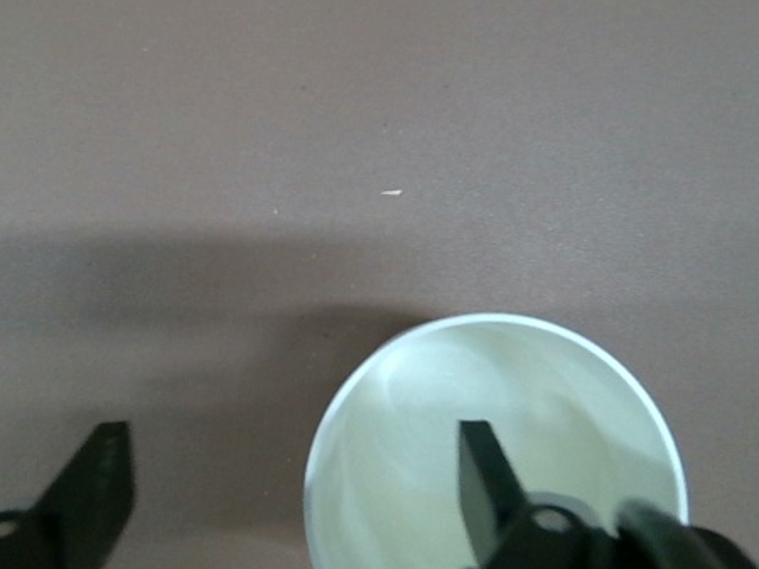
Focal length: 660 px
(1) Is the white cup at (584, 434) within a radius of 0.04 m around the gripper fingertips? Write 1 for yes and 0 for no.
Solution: 0
